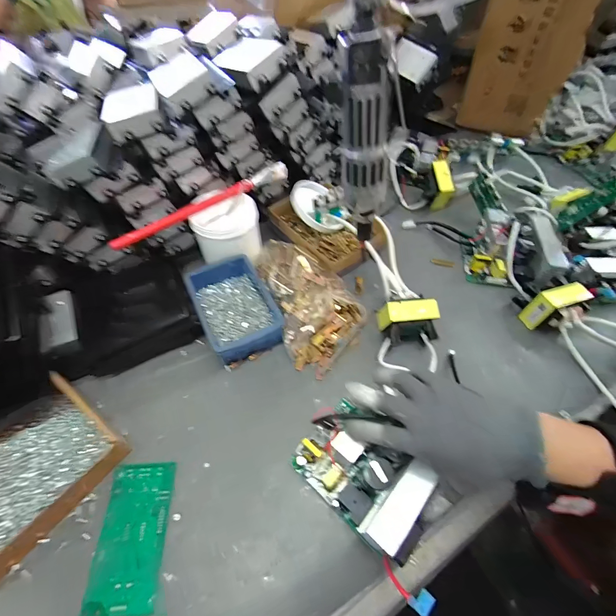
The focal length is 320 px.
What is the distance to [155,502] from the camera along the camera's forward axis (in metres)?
0.330

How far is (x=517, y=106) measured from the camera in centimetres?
69.6

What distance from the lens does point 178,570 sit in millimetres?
298

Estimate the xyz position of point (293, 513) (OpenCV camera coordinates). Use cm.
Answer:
(-1.4, 20.9, 32.4)

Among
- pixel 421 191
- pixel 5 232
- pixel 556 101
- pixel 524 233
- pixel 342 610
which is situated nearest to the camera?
pixel 342 610

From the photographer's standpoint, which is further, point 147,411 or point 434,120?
point 434,120

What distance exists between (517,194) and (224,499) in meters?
0.690

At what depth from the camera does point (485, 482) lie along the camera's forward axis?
0.272 m

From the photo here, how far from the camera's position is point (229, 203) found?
0.487 meters

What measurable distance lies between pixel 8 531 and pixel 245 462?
0.753 ft

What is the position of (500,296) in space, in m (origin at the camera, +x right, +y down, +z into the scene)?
(0.288, -0.018, 0.478)

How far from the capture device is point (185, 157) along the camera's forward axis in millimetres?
441

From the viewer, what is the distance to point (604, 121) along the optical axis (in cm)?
63.7

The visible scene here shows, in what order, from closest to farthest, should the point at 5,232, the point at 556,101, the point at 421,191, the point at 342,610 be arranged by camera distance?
the point at 342,610, the point at 5,232, the point at 421,191, the point at 556,101

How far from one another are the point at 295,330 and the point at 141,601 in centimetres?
30.4

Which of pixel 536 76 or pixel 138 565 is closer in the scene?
pixel 138 565

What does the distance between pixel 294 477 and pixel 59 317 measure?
0.362 metres

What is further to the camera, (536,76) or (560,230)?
(536,76)

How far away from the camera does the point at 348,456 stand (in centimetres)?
30.8

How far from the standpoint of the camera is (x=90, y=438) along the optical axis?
0.357m

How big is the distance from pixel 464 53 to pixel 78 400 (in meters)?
1.216

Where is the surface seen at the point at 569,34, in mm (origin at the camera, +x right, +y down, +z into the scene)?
(459, -479, 559)

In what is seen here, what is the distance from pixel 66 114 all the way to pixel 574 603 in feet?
4.813
